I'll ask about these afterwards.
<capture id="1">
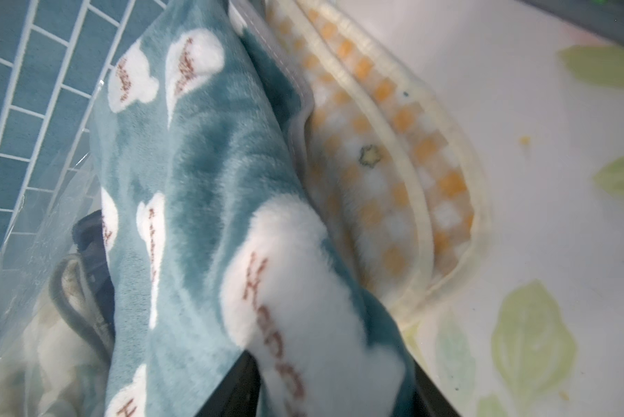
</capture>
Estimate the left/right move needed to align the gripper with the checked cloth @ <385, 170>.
Right 4.3 cm
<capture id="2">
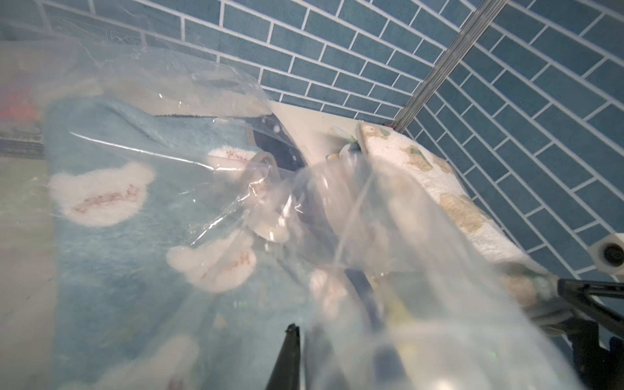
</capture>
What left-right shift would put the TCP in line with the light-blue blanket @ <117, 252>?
Left 12.1 cm
